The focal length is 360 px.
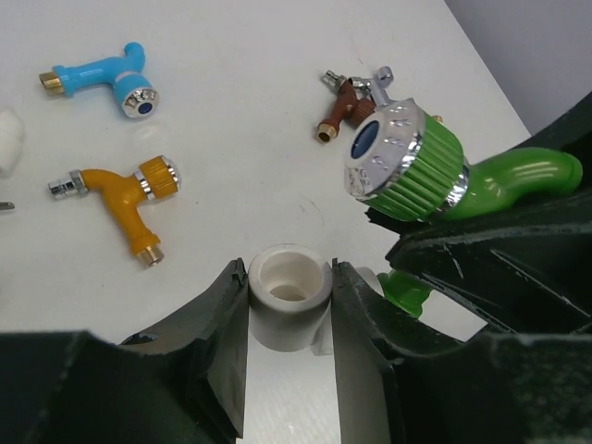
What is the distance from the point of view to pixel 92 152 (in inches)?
13.87

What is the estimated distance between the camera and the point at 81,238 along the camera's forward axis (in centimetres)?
32.5

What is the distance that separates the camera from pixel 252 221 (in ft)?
1.29

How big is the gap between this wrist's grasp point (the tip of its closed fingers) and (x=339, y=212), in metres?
0.30

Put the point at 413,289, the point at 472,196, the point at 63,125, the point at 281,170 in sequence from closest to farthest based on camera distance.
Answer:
the point at 472,196, the point at 413,289, the point at 63,125, the point at 281,170

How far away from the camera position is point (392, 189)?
4.88 inches

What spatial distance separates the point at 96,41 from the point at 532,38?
0.70 m

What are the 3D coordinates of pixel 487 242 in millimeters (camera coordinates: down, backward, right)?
(5, -131, 69)

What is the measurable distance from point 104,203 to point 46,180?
0.05 meters

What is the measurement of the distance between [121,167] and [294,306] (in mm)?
307

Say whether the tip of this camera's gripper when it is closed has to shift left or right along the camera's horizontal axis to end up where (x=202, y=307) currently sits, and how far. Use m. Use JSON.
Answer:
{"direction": "left", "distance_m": 0.023}

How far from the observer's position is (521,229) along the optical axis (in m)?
0.13

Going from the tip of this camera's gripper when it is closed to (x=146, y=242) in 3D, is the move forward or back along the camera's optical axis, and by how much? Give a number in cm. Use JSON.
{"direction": "forward", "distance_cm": 17.2}

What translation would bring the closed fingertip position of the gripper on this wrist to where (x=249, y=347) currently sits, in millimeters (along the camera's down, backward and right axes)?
(98, -201, -46)

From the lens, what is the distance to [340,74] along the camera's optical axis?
1.706 ft

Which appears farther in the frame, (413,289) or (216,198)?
(216,198)

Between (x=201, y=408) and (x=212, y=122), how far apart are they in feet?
1.28

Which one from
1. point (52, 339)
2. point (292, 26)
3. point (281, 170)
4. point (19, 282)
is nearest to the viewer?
point (52, 339)

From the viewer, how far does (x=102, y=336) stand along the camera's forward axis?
0.31 metres

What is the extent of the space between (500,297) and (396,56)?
53.6cm

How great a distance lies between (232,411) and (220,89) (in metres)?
0.41

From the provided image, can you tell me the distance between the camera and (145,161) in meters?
0.37

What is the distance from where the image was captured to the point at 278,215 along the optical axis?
408 millimetres

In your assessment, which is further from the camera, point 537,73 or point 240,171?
point 537,73

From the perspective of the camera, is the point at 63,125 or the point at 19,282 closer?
the point at 19,282

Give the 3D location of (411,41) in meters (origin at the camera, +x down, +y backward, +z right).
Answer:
(-0.318, -0.612, 0.192)

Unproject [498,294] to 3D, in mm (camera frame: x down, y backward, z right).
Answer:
(27, -147, 82)
